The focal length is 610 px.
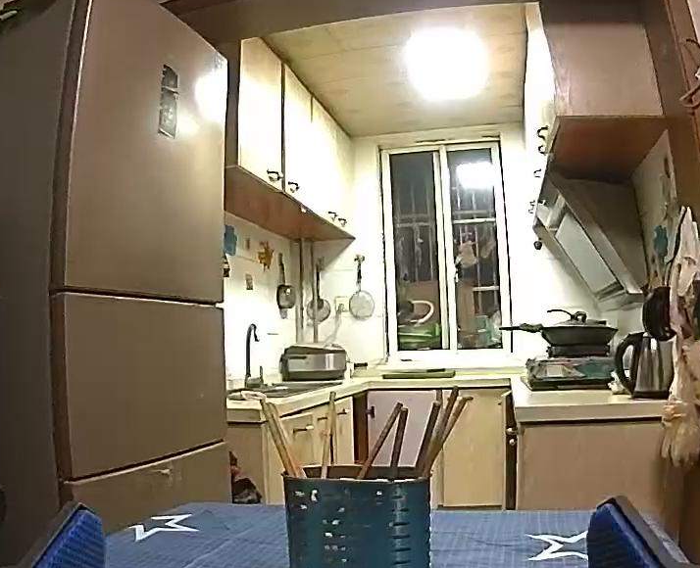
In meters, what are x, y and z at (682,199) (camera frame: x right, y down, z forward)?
(0.964, -0.261, 1.557)

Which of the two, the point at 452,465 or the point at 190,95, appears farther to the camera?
the point at 452,465

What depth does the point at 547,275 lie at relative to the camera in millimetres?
3545

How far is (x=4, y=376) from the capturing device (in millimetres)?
1060

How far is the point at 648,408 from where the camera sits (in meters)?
1.598

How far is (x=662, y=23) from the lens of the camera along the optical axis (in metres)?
1.507

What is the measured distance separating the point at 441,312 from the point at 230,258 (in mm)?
1505

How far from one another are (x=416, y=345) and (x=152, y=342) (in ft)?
9.118

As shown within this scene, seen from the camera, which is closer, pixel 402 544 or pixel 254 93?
pixel 402 544

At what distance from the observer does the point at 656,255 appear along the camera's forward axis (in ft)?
6.778

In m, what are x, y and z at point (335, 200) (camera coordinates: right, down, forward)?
(-0.080, -0.478, 3.429)

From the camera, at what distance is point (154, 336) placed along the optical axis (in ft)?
4.105

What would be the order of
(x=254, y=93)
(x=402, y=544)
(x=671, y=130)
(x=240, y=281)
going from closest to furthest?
(x=402, y=544) < (x=671, y=130) < (x=254, y=93) < (x=240, y=281)

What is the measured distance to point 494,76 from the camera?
2990 mm

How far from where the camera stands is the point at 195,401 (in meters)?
1.379

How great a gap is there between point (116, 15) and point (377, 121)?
8.724 feet

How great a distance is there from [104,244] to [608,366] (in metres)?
1.820

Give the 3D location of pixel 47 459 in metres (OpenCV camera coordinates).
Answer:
(-0.569, 0.322, 0.999)

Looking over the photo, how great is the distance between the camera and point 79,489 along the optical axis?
0.990 metres

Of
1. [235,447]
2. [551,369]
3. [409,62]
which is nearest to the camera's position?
[235,447]

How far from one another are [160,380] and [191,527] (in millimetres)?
473

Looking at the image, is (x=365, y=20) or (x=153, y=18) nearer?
(x=153, y=18)

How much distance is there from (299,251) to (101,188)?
2753mm
